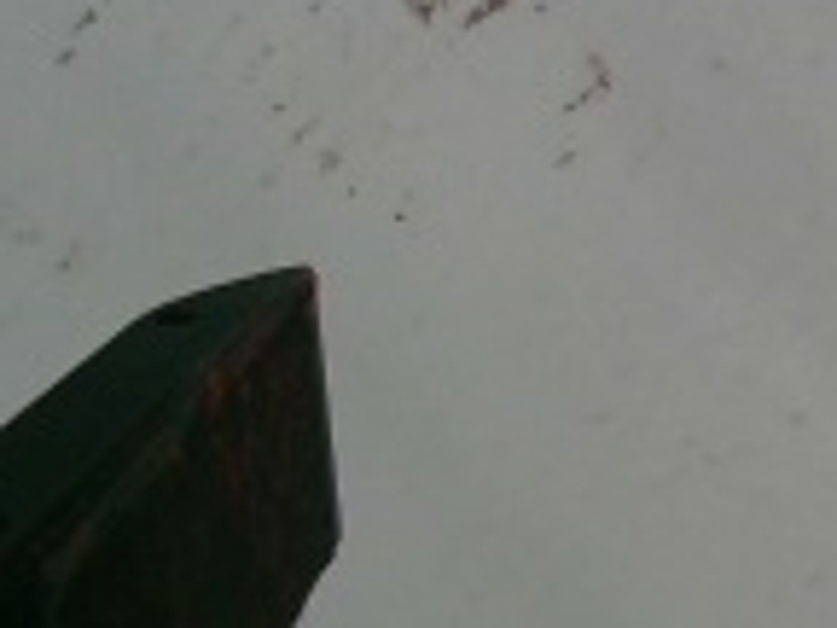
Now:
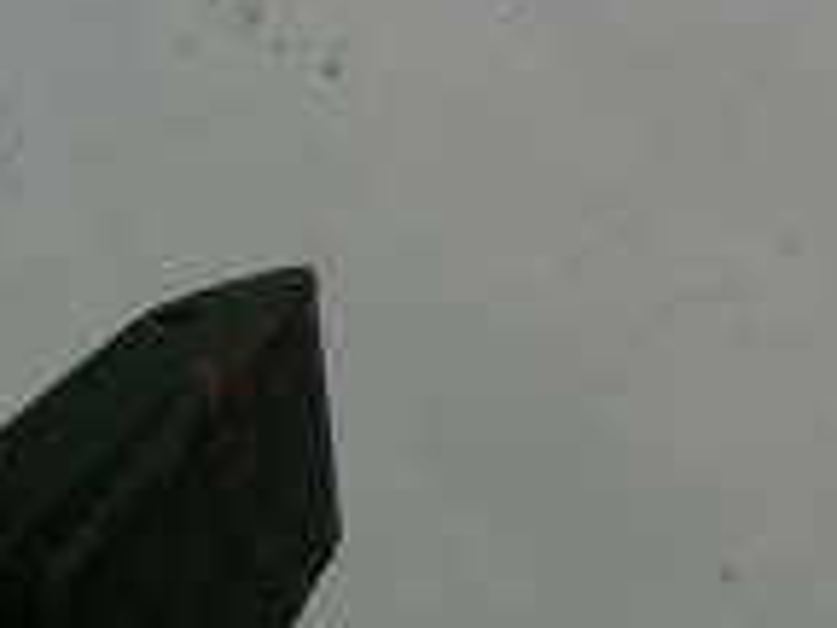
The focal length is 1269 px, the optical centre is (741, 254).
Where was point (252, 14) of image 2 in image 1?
[331, 159]
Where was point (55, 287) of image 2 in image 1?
hidden
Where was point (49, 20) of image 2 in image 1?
[143, 144]
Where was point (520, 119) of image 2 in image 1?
[565, 279]
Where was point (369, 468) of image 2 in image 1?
[397, 583]
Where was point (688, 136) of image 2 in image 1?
[715, 310]
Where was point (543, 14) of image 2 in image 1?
[595, 188]
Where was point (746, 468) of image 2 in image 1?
[742, 614]
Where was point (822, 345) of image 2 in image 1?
[818, 510]
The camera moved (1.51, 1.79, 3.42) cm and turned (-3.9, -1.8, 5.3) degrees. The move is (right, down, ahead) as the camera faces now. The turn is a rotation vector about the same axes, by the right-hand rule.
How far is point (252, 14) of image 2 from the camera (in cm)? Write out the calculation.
In image 1: (331, 159)
Lens distortion: small
Corrected for the turn = (331, 159) rotated by (3.9, 1.8, -5.3) degrees = (361, 109)
Parallax in x = 361 - 252 = 109 px
Pixels from centre = 361 - 741 = -380 px
Depth = (focal length * move right - pixels from centre * move ahead) / parallax = (1269 * 1.51 - (-380) * 3.42) / 109 = (1916.19 - (-1299.6)) / 109 = 3215.79 / 109 = 29.5 cm
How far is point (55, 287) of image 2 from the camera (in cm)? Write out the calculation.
In image 1: hidden, so can't triangulate
Depth by eye ~ 29.0 cm
